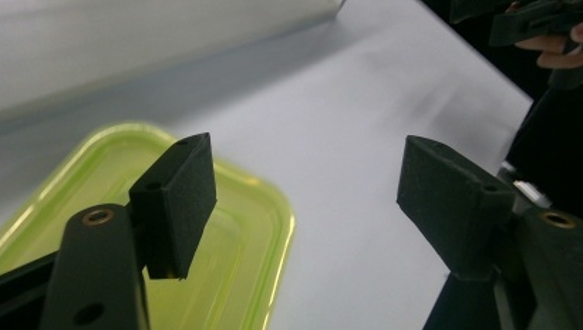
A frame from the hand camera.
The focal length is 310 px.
less depth (the point at column 134, row 118 vs the point at column 306, row 59):
point at column 134, row 118
the green lid @ column 228, row 228 distance from viewpoint (millimetres):
195
the point at column 236, row 111 z distance from camera (millimetres):
245
